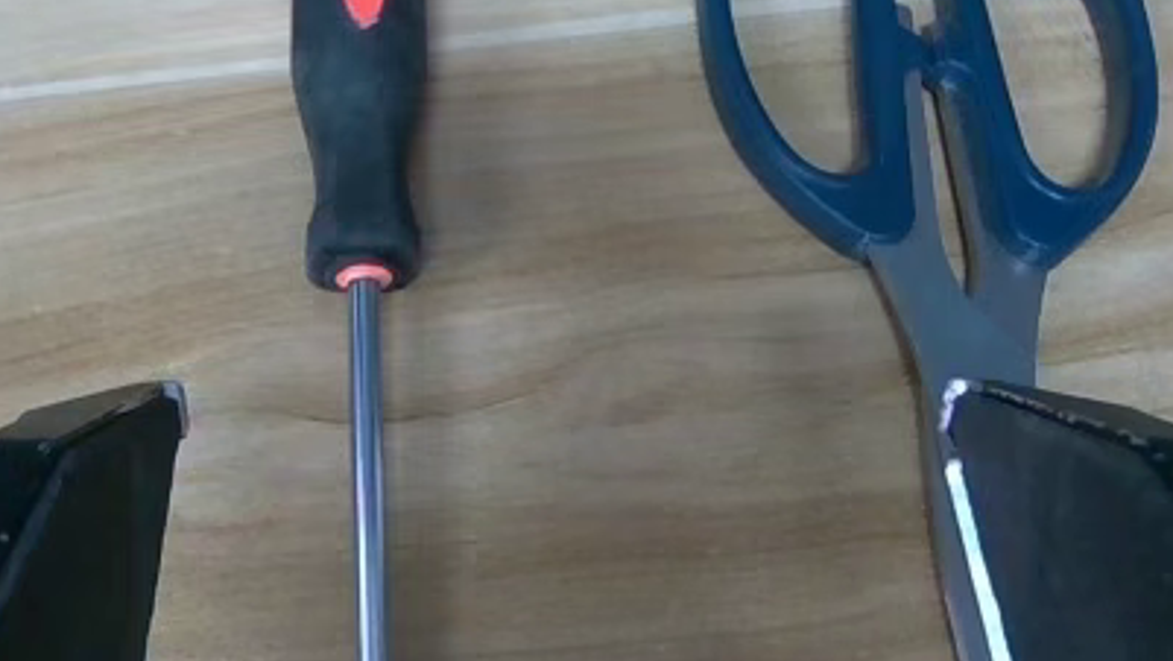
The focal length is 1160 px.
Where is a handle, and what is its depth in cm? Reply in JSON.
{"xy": [858, 212], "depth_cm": 18.5}
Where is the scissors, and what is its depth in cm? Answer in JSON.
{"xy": [966, 329], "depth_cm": 18.0}
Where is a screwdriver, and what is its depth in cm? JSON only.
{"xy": [355, 45], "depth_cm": 18.4}
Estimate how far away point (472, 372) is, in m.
0.180
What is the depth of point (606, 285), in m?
0.187
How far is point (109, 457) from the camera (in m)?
0.084
